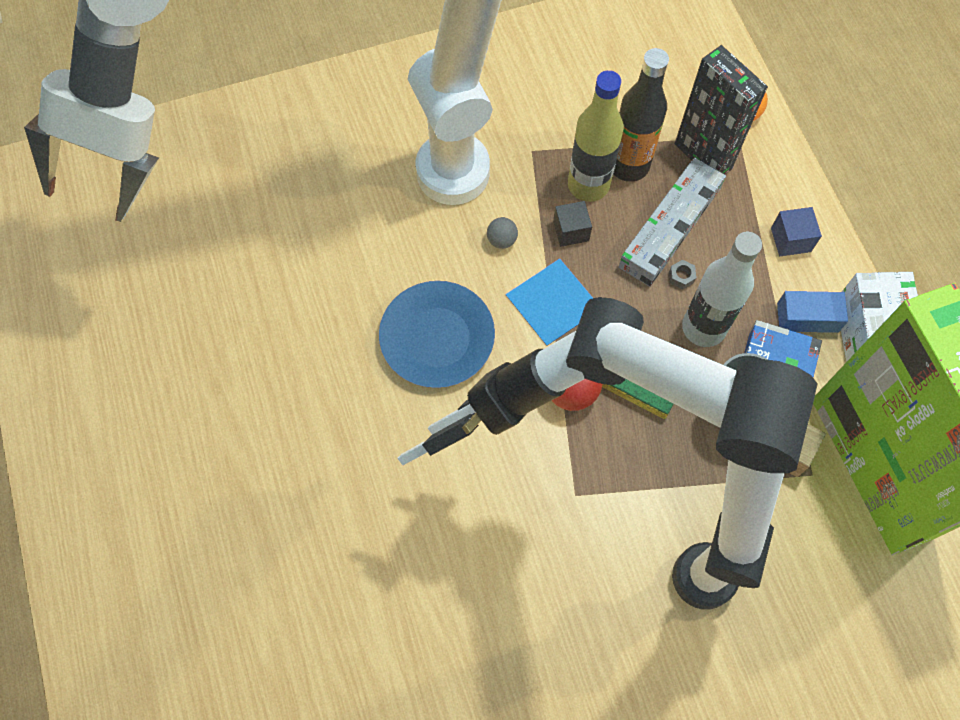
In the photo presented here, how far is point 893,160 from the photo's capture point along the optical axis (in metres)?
2.293

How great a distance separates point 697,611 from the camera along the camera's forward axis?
119.2cm

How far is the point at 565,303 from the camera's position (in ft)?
4.387

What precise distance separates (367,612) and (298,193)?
1.931 ft

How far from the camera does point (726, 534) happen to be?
943 millimetres

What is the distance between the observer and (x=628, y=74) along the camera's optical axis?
4.851 feet

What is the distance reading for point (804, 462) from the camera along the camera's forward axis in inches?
47.56

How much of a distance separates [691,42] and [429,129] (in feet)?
1.548

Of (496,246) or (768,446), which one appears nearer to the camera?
(768,446)

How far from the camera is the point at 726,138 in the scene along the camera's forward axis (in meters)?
1.320

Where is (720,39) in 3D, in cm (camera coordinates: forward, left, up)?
(150.3, -36.2, 48.3)

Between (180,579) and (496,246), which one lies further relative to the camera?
(496,246)

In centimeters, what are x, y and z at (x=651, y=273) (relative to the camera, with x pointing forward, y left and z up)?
(131.7, -22.6, 11.4)

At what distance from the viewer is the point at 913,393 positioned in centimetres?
104.9

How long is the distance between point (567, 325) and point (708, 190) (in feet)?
0.895

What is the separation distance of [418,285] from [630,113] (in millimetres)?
354

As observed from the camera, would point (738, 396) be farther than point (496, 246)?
No
